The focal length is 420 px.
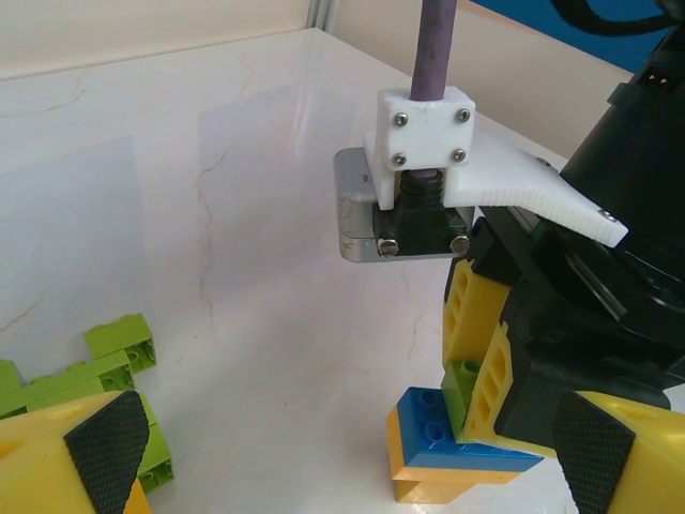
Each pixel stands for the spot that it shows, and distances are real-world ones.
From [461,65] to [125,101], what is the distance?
1.693 ft

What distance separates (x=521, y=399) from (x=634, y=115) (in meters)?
0.09

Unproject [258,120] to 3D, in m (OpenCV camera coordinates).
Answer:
(-0.099, -0.159, 0.492)

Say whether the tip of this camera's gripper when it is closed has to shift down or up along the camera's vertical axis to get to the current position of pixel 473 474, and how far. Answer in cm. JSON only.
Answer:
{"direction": "down", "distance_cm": 7.1}

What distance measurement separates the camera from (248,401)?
0.849ft

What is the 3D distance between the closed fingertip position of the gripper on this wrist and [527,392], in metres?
0.06

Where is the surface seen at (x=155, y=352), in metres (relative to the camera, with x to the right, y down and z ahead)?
(-0.119, 0.061, 0.266)

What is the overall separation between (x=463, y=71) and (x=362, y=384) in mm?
598

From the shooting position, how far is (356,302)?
1.097ft

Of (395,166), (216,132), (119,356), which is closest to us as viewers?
(395,166)

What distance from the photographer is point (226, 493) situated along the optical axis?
0.22 meters

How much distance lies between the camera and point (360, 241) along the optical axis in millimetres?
116

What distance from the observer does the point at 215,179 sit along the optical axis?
39.8 cm

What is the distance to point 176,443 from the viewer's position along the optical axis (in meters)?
0.23

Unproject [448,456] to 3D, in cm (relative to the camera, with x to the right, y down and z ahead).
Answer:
(4.7, 8.9, 18.5)

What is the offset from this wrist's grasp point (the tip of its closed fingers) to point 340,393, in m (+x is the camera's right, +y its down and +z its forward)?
(-0.003, 0.056, 0.184)

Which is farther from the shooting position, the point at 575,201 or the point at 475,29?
the point at 475,29

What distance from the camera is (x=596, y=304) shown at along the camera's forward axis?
12.3 centimetres

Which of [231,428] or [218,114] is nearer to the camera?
[231,428]

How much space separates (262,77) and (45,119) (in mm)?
271

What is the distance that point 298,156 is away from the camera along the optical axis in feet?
1.50

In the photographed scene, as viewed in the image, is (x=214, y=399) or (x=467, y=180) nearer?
(x=467, y=180)

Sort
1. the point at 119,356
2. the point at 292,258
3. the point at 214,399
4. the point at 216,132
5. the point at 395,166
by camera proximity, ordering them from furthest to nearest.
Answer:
the point at 216,132 → the point at 292,258 → the point at 214,399 → the point at 119,356 → the point at 395,166

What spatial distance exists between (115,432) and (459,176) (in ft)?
0.32

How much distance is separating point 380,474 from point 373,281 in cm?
15.3

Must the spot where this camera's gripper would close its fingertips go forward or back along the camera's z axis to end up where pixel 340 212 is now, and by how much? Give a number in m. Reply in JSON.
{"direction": "forward", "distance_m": 0.020}

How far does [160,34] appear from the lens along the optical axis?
1.900 feet
